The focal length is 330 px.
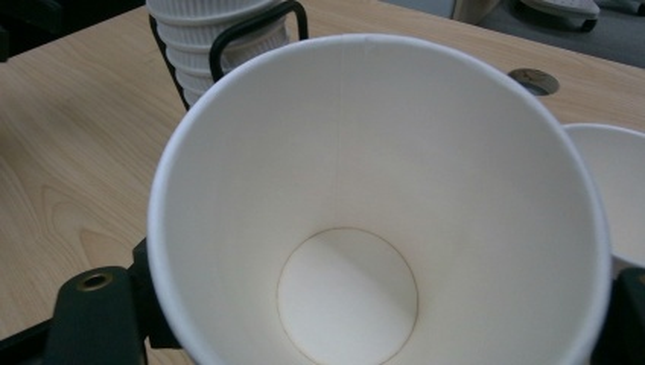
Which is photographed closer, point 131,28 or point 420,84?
point 420,84

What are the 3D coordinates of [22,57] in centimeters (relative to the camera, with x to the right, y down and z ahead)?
(-38.8, -16.4, 42.6)

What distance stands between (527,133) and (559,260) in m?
0.027

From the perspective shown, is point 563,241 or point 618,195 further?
point 618,195

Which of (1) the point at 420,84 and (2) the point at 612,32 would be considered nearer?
(1) the point at 420,84

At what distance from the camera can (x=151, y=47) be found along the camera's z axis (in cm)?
42.5

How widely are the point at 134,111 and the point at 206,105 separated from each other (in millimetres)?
325

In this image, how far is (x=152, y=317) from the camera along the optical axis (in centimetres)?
6.3

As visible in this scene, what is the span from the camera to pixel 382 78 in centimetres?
8.0

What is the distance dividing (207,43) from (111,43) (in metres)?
0.365

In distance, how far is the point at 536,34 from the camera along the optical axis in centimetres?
153.3

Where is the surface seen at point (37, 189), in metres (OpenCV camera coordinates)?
(-0.238, 0.005, 0.275)

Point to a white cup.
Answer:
(381, 206)

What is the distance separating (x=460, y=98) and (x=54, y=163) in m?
0.349

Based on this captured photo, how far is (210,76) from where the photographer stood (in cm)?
18.5

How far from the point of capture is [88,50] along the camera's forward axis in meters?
0.429

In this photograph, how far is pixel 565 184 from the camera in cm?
6.5

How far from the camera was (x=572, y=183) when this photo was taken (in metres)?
0.064
